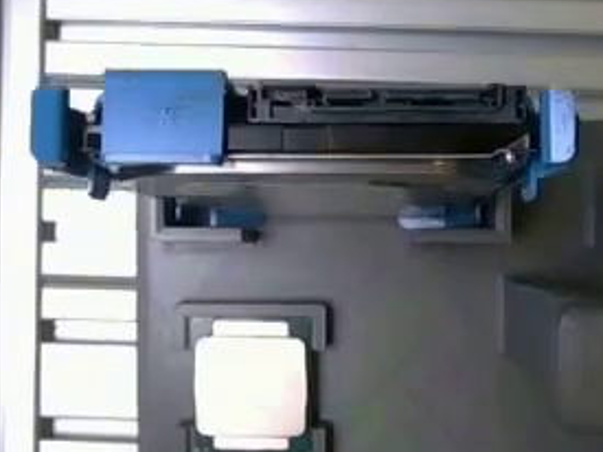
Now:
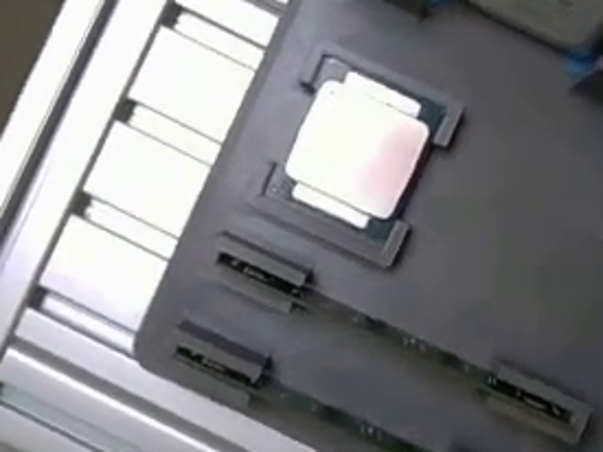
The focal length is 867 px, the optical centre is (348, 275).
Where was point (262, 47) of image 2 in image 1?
[133, 322]
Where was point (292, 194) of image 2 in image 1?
[214, 446]
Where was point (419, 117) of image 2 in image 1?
[291, 335]
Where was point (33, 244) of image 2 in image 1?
out of view
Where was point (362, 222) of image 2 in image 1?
[284, 445]
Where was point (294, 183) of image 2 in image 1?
[212, 437]
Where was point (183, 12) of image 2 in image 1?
[53, 322]
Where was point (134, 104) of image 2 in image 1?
[50, 419]
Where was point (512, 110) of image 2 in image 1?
[369, 285]
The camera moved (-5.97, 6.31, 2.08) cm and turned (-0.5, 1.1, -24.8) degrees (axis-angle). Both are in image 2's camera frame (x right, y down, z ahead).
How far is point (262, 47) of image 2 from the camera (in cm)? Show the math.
In image 1: (133, 322)
Lens distortion: small
Without the rotation = (133, 322) rotated by (0.5, -1.1, 24.8) degrees = (117, 216)
Disparity in y = 216 - 47 = 169 px
Pixels from centre = 216 - 275 = -59 px
Depth = (focal length * move down - pixels from centre * move ahead) / disparity = (867 * 6.31 - (-59) * 2.08) / 169 = (5470.77 - (-122.72)) / 169 = 5593.49 / 169 = 33.1 cm
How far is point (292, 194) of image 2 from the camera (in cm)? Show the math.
In image 1: (214, 446)
Lens distortion: small
Without the rotation = (214, 446) rotated by (0.5, -1.1, 24.8) degrees = (140, 363)
Disparity in y = 363 - 194 = 169 px
Pixels from centre = 363 - 275 = 88 px
Depth = (focal length * move down - pixels from centre * move ahead) / disparity = (867 * 6.31 - 88 * 2.08) / 169 = (5470.77 - 183.04) / 169 = 5287.73 / 169 = 31.3 cm
